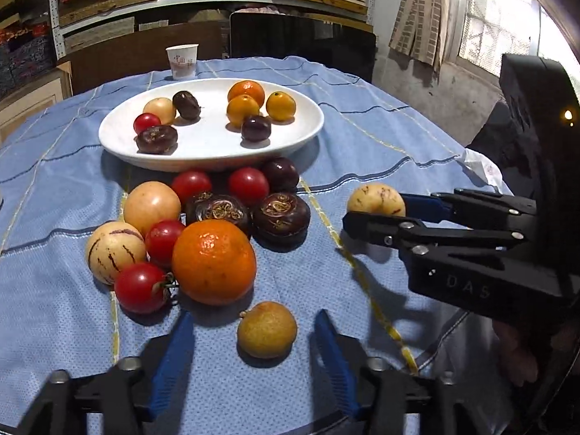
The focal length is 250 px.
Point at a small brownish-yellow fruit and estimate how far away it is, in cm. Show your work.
Location: (266, 329)
Endpoints: (238, 325), (296, 335)
Apparent size = sqrt((296 - 238)^2 + (335 - 325)^2) = 59 px
True size ≈ 2.8 cm
Distance = focal length * true size / apparent size = 250 * 2.8 / 59 = 11.9 cm
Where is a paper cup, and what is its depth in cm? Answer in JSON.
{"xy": [182, 56], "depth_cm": 41.1}
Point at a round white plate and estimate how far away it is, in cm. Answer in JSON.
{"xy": [209, 147], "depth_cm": 23.8}
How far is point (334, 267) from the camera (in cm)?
16.1
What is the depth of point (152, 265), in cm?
13.1
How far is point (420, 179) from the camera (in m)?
0.23
